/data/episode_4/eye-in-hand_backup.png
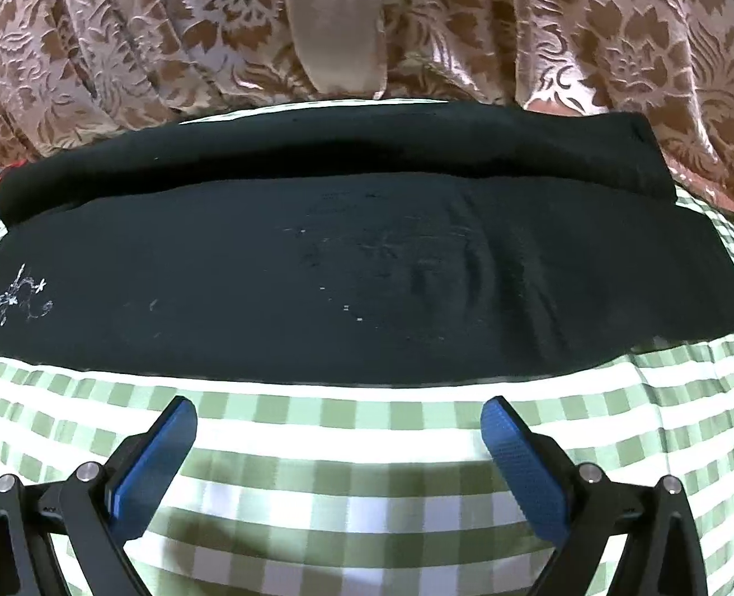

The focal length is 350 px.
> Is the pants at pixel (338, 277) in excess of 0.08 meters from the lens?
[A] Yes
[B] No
A
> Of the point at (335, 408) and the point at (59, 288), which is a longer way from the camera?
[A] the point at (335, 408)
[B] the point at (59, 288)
B
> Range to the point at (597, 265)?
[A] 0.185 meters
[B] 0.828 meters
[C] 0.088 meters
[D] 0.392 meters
A
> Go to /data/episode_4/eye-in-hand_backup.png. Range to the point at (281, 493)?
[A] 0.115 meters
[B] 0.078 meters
A
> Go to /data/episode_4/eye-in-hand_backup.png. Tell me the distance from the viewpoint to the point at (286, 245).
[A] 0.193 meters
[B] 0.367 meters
A
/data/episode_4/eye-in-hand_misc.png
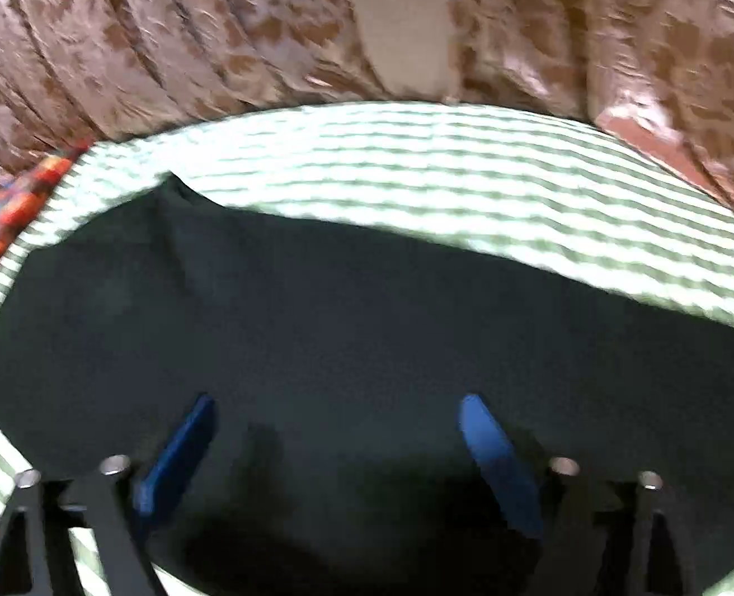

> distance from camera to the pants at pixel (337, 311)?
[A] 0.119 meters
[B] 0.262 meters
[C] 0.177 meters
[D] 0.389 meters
C
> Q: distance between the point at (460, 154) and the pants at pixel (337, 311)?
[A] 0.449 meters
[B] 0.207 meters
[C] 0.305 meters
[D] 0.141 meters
B
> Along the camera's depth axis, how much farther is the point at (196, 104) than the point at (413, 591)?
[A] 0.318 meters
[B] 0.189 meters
A
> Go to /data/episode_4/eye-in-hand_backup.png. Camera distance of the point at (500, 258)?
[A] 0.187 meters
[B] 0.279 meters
A
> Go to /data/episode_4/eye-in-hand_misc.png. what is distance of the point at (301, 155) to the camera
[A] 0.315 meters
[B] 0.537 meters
A
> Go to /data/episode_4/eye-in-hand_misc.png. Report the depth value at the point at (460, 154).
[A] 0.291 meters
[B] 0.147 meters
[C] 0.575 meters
A
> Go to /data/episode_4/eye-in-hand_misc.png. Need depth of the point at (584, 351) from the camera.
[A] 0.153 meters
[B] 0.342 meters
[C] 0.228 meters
A
